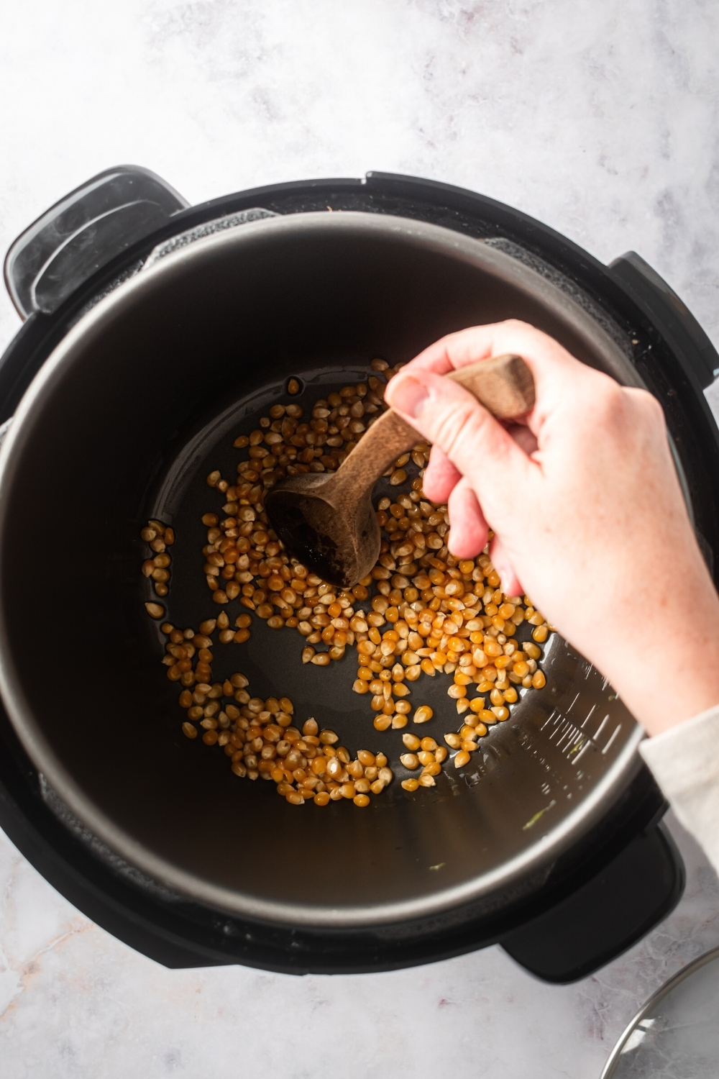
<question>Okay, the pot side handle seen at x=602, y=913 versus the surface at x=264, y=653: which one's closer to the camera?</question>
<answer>the pot side handle seen at x=602, y=913</answer>
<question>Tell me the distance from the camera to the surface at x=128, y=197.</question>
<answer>38.9 centimeters</answer>
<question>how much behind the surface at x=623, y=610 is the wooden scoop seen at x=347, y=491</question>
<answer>9.1 centimeters</answer>
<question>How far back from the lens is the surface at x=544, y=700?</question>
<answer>46.5 centimeters</answer>
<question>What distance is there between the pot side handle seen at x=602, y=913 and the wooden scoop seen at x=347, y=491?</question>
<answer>19.1 centimeters</answer>
